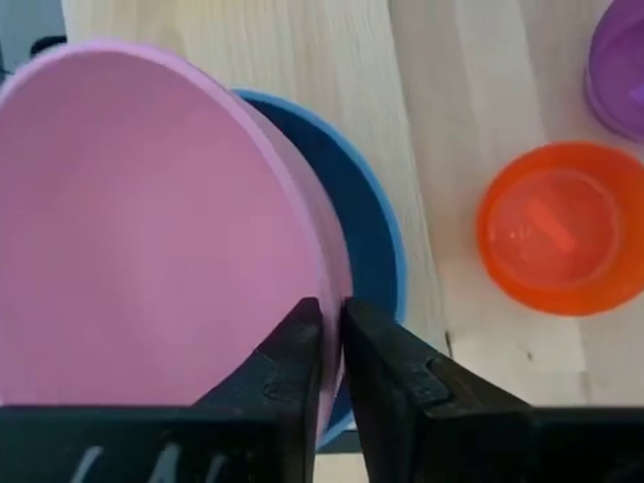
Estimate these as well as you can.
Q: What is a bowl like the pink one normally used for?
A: Holding or serving food.
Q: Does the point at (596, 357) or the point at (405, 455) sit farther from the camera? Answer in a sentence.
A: That would be the point at (596, 357).
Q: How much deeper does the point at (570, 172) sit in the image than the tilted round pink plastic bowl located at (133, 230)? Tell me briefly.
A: Something like 17.4 centimetres.
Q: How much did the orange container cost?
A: Can't tell from the photo.
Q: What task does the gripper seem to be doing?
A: It seems to be moving a pink bowl into or out of a blue one.
